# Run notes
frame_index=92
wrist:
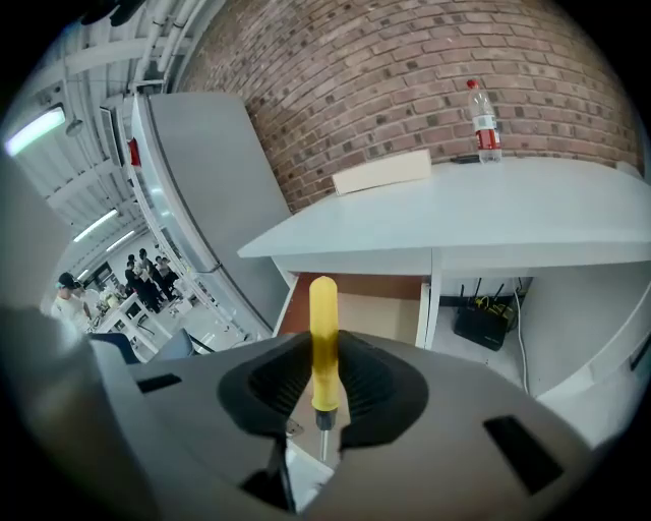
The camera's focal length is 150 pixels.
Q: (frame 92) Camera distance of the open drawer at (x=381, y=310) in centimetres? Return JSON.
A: {"result_cm": 32.2}
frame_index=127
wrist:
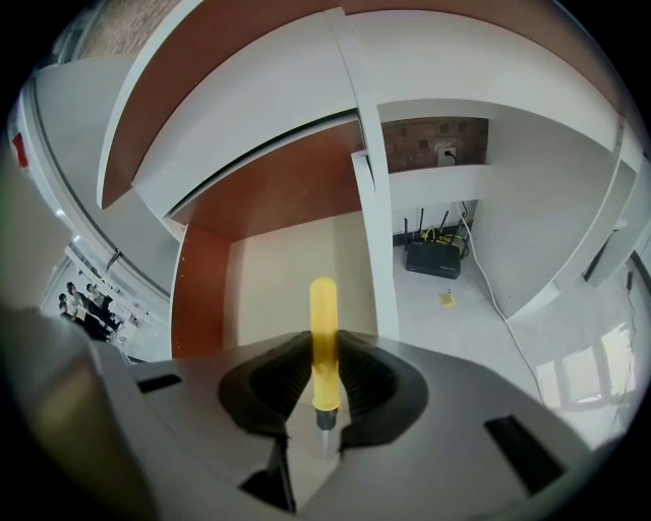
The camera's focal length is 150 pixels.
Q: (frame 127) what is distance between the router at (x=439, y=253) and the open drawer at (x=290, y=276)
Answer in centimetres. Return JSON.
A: {"result_cm": 68.5}
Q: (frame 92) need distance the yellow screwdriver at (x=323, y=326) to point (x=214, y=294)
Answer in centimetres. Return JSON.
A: {"result_cm": 93.2}
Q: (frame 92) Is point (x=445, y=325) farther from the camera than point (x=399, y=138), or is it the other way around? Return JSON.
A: {"result": "point (x=445, y=325)"}
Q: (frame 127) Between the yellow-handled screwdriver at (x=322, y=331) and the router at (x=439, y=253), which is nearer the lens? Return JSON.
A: {"result": "yellow-handled screwdriver"}
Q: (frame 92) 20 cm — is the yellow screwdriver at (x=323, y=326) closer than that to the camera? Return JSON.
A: {"result": true}
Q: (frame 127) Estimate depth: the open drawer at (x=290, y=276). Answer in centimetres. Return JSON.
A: {"result_cm": 22.4}
